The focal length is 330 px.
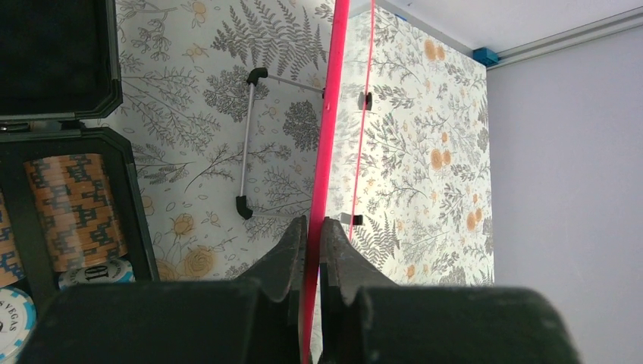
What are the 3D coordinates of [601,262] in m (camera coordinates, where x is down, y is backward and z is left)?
(0.159, -0.671, -0.580)

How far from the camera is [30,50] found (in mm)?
186

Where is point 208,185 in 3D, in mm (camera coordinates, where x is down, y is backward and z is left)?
(0, -316, 112)

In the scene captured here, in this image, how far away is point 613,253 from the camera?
0.657 metres

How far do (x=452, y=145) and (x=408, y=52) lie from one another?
8.10 inches

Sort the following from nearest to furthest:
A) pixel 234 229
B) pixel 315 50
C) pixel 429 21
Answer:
pixel 234 229 → pixel 315 50 → pixel 429 21

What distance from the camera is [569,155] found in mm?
703

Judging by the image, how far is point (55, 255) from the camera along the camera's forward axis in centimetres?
19.0

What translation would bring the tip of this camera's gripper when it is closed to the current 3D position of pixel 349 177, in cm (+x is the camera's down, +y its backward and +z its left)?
(-3.0, -29.5, -3.8)

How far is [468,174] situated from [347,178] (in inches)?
14.47

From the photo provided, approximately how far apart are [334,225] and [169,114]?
0.235 metres

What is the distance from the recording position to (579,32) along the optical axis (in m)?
0.668

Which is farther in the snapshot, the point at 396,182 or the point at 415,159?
the point at 415,159

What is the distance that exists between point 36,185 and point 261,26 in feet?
0.881

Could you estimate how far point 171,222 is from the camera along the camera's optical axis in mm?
292

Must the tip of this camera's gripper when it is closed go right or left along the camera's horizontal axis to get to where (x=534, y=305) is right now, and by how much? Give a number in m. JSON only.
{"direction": "right", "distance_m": 0.023}

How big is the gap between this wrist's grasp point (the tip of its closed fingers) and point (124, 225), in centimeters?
15.0

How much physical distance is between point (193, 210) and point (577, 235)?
0.783m

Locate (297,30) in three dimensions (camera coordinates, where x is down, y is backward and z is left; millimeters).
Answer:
(-189, -397, 31)

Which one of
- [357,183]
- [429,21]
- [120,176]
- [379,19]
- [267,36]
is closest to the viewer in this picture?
[120,176]

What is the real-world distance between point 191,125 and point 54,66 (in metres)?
0.119

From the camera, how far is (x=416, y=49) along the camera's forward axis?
57.1cm

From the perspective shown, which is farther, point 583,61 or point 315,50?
point 583,61

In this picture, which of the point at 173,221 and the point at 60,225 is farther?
the point at 173,221

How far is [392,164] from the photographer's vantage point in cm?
51.2

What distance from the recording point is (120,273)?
0.213 m

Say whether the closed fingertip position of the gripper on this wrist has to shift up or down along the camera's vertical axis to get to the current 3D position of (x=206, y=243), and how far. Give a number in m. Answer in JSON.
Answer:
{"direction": "down", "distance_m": 0.037}
